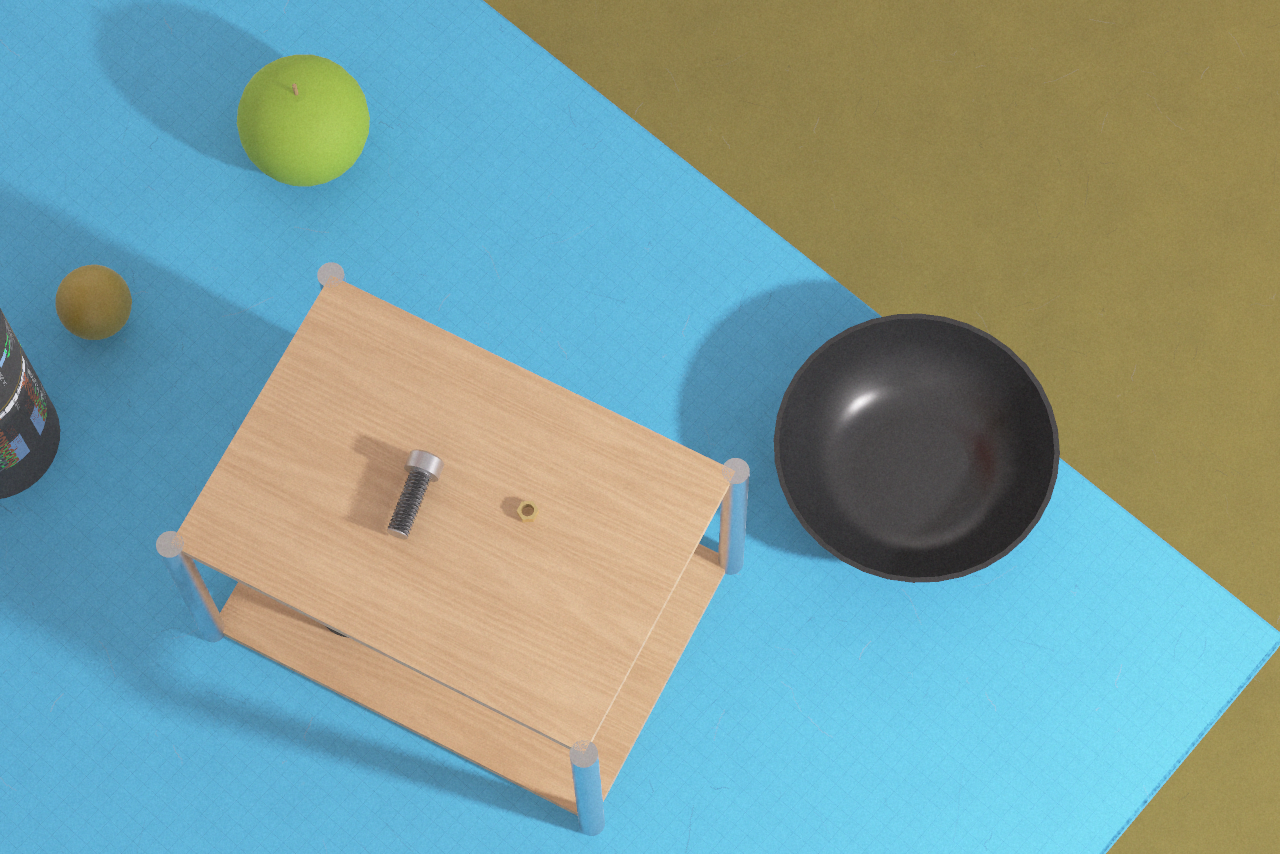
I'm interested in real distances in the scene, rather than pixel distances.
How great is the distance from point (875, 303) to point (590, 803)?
974mm

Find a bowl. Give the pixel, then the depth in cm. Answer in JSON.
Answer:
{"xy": [916, 448], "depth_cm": 173.5}

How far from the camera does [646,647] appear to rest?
1.70 metres

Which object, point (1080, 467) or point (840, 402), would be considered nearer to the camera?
point (840, 402)

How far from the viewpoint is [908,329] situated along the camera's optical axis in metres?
1.72

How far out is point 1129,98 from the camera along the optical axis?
255.6 centimetres

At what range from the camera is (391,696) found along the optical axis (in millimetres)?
1687

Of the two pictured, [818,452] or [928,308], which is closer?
[818,452]

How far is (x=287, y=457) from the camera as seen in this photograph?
1.58m

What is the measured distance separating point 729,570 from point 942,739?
0.15 meters

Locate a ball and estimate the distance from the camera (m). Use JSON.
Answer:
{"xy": [93, 302], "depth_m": 1.731}

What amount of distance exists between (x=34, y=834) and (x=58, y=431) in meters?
0.23

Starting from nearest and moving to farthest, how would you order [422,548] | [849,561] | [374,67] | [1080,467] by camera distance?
[422,548] → [849,561] → [374,67] → [1080,467]

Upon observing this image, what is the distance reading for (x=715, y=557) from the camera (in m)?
1.71

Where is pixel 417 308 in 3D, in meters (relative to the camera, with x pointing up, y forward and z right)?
(0.068, 1.771, -0.128)

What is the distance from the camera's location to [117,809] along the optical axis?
65.90 inches

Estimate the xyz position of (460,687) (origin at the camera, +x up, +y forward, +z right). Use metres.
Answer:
(-0.129, 1.534, -0.089)

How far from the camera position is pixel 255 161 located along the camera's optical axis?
176.3 cm

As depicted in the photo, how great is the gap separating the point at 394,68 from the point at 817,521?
38.0cm
